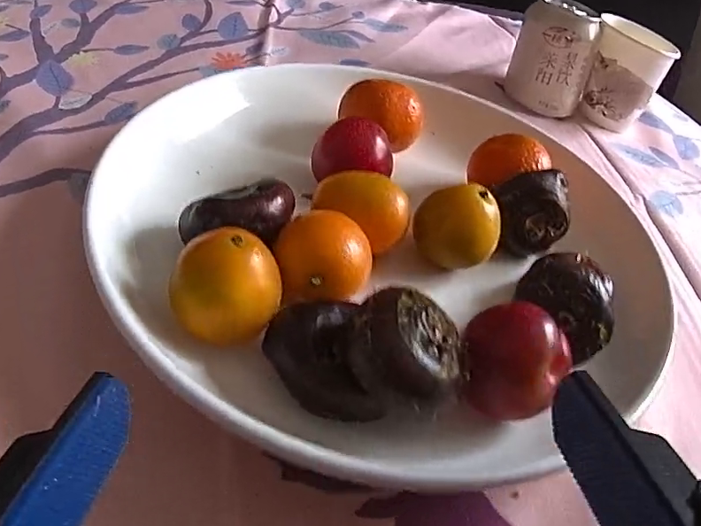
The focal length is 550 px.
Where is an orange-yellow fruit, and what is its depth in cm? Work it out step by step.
Pixel: (225, 284)
Opposite edges: (210, 231), (238, 342)
Span in pixels = √((238 - 210)² + (342 - 231)²) = 114 px
Physical span ≈ 3.6 cm
Depth = focal length × physical span / span in pixels = 550 × 3.6 / 114 = 17.4 cm
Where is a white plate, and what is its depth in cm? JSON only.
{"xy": [230, 128], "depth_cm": 27.7}
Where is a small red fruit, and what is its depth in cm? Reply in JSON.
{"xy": [515, 349], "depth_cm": 16.1}
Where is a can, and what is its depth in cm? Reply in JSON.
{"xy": [559, 29], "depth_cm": 36.5}
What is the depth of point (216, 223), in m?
0.189
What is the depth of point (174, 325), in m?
0.179
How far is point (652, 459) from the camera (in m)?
0.074
